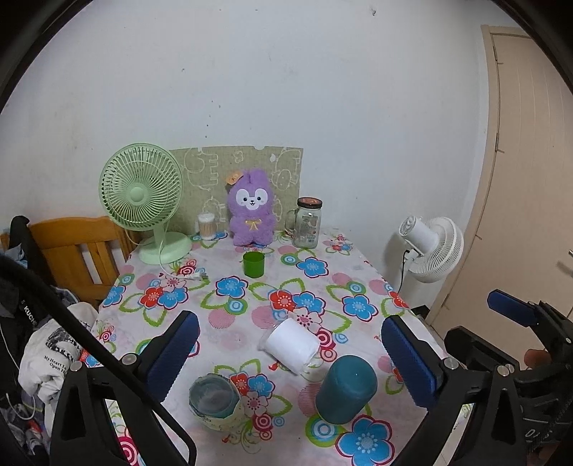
A string stretched from pixel (x=443, y=247) to pixel (x=362, y=199) would measure 14.7 inches.
Of pixel (x=362, y=199) and pixel (x=208, y=106), the one with the larger depth is pixel (x=362, y=199).
Measured from the camera, pixel (x=434, y=137) is 28.3 inches away.
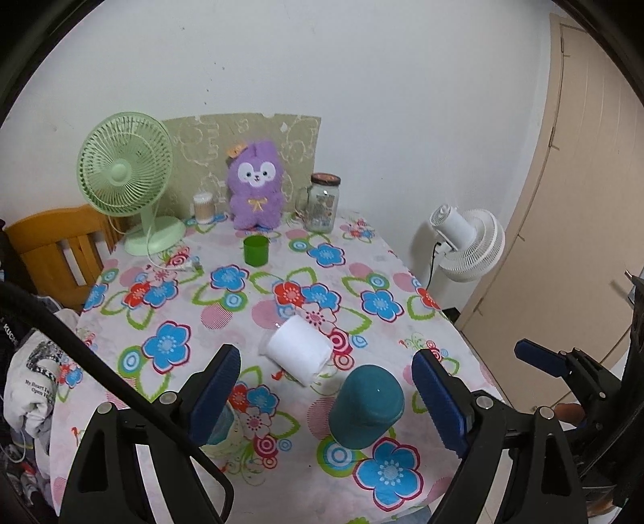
A string stretched from pixel (x=505, y=324) to pixel (x=376, y=218) would measure 38.6 inches.
Of pixel (x=505, y=324) and pixel (x=342, y=267), the one with the larger depth is pixel (x=505, y=324).
Measured from the camera, pixel (x=173, y=358) is 11.7 inches away.
